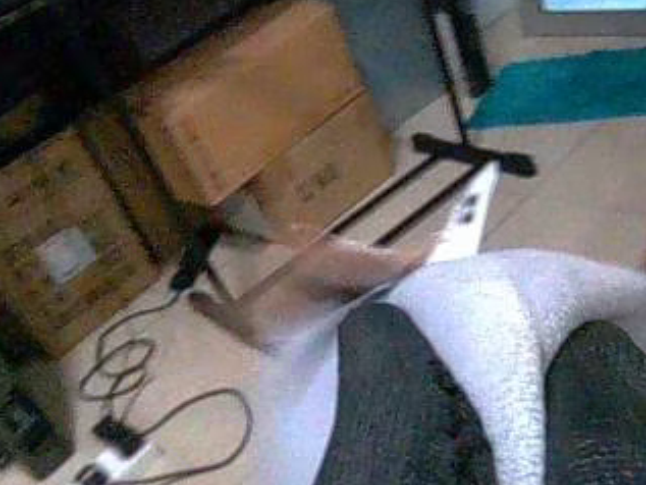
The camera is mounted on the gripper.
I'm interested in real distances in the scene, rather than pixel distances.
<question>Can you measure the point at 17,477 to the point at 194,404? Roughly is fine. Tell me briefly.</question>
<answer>I get 33 cm.</answer>
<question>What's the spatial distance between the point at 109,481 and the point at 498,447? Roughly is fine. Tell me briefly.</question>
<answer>About 137 cm, straight-line.</answer>
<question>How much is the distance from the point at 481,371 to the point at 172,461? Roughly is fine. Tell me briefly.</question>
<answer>137 cm or so.</answer>
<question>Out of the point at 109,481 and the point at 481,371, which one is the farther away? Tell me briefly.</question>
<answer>Looks like the point at 109,481.</answer>
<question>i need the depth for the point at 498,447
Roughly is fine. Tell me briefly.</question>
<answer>Around 6 cm.</answer>
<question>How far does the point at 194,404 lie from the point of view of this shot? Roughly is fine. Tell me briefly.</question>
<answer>Its depth is about 146 cm.</answer>
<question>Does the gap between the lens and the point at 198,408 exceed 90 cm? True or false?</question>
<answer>true</answer>
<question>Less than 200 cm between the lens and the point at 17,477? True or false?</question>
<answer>true</answer>
